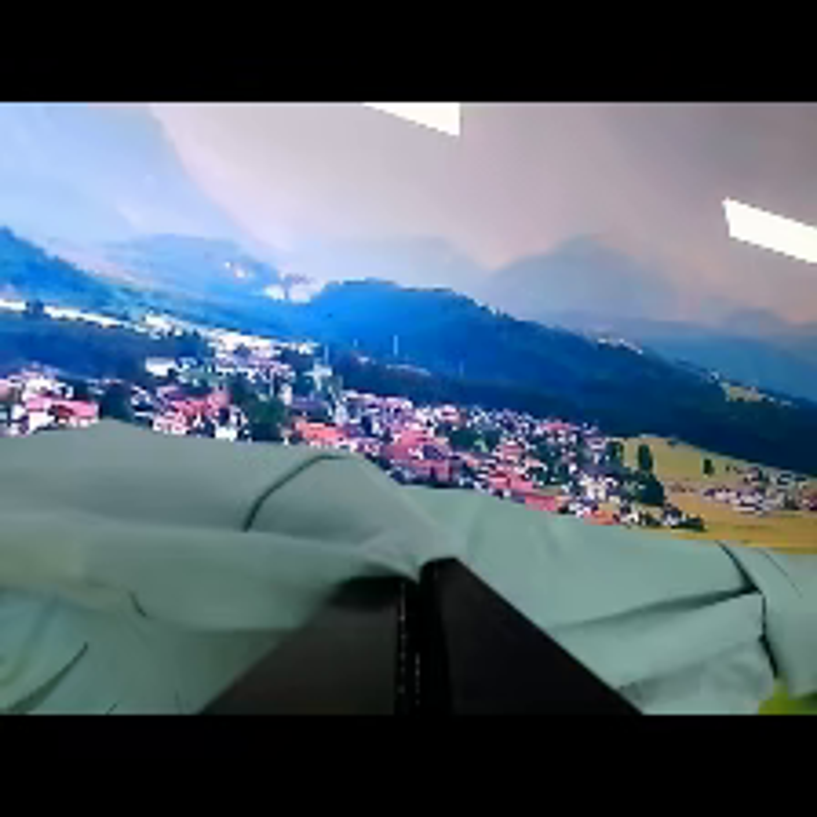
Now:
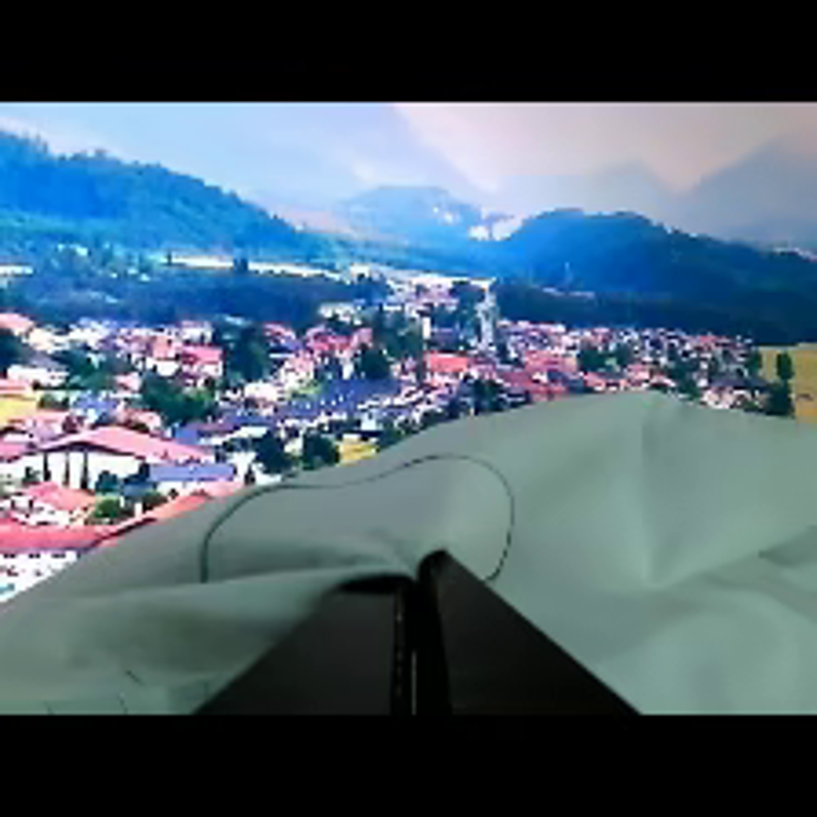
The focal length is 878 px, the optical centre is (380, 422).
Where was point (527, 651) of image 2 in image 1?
on the gripper
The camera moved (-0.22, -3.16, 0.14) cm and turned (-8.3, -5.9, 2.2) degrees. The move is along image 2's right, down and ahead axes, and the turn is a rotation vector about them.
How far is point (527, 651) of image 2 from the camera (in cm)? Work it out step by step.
Same point in image 1: it moves with the camera, so can't triangulate
Depth by eye ≈ 12.7 cm
